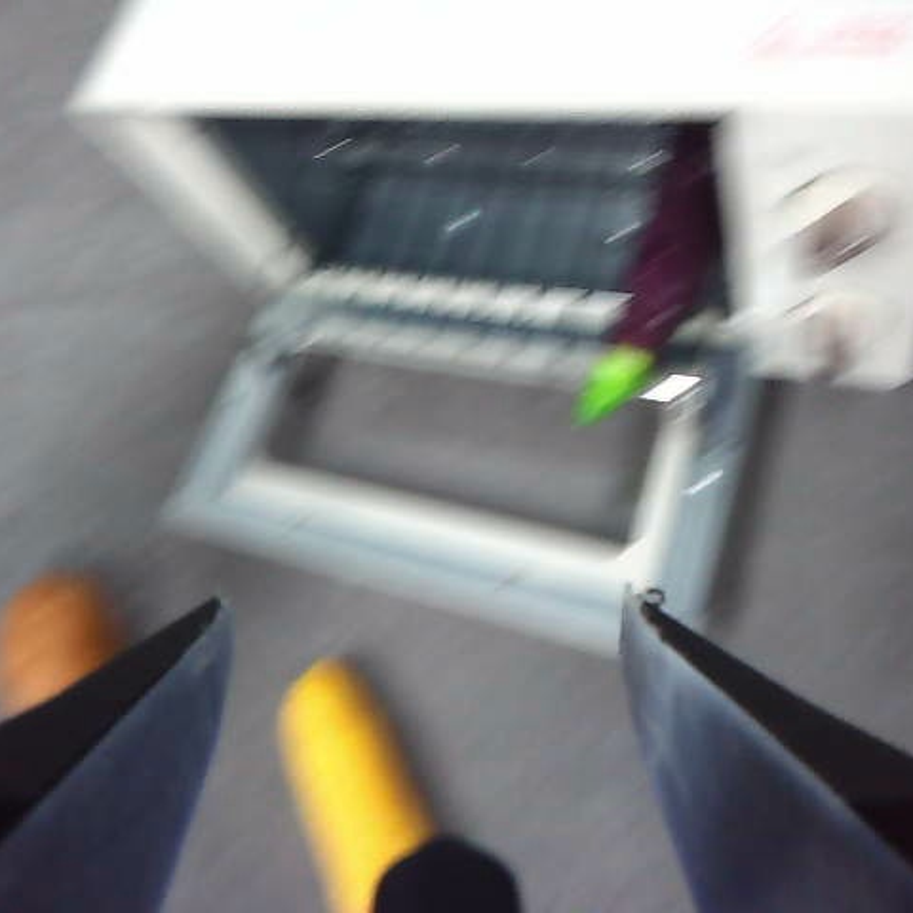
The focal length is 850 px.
Query: Find the left/right offset of the eggplant relative to the tips of the gripper. Use centimeters.
Result: 9.9 centimetres right.
Query: In the gripper's own frame, what's the up/down move from the current aim to the eggplant? Use centimeters.
Result: 1.4 centimetres up.
Query: Compute the lateral displacement of the oven from the center of the fingertips. Use centimeters.
Result: 4.9 centimetres right.
Query: Up-down offset from the TCP line to the oven, per the wrist camera? Use centimeters.
Result: 9.3 centimetres up.
Query: Estimate the distance from the camera to the eggplant. Use centimeters.
Result: Approx. 36.5 centimetres.
